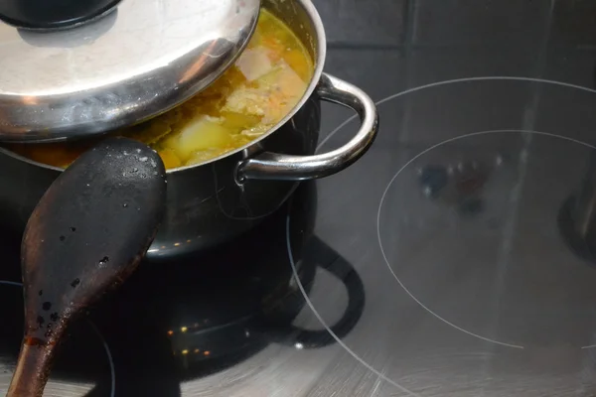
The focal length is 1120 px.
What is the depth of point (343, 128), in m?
0.76
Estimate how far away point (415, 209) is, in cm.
70.8
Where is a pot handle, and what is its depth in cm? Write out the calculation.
Position in the image: (324, 159)
Opposite edges: (239, 183), (373, 102)
Size in the image = √((373 − 239)² + (183 − 102)²) = 157 px
Real size ≈ 8.8 cm
Depth = focal length × real size / size in the image = 1120 × 8.8 / 157 = 62.8 cm
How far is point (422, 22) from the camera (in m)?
0.84
